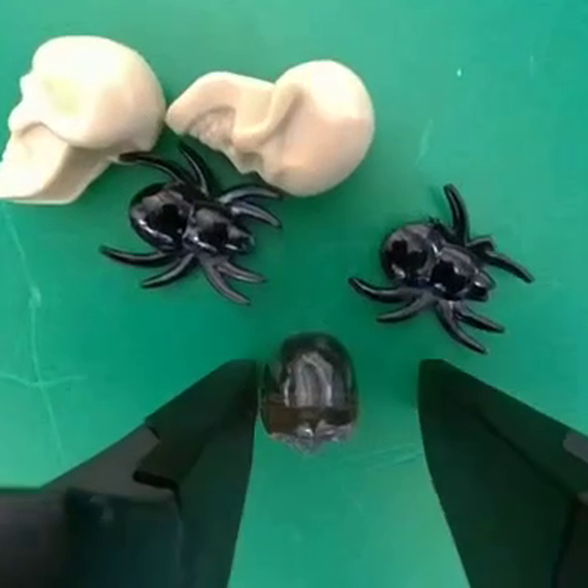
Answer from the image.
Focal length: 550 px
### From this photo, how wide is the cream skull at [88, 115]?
approx. 2.2 centimeters

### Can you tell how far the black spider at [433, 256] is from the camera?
approx. 10.1 centimeters

